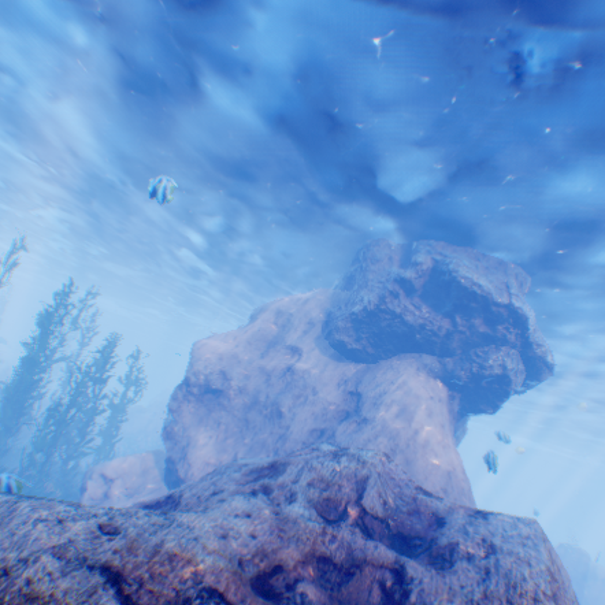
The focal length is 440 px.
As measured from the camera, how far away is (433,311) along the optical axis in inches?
518

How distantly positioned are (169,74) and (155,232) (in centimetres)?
1358

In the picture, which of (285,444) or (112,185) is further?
(112,185)

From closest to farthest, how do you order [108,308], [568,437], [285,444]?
[285,444], [568,437], [108,308]

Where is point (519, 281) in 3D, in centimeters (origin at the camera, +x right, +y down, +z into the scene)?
(717, -68, 1385)

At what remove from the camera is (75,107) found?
1535 centimetres

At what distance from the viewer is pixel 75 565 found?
3.42m

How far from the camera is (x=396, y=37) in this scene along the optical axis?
840cm

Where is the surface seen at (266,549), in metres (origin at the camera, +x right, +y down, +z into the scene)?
(-0.40, 2.82, 4.77)

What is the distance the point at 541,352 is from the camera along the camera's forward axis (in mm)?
12536

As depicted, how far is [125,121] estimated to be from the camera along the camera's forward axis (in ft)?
49.1

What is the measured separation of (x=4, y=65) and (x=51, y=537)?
50.7ft

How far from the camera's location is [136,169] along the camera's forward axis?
710 inches

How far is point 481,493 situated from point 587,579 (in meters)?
40.7

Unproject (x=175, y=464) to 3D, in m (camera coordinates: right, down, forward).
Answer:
(-3.64, 4.78, 12.82)

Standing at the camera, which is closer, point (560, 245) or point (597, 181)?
point (597, 181)

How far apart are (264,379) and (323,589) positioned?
9880 mm

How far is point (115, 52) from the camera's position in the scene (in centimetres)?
1204

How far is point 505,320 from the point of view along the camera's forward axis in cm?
1230

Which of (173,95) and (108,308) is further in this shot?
(108,308)

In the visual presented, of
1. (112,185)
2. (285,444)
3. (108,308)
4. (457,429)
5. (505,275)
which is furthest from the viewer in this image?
(108,308)

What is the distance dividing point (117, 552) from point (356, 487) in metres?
3.47

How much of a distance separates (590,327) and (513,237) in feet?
22.7
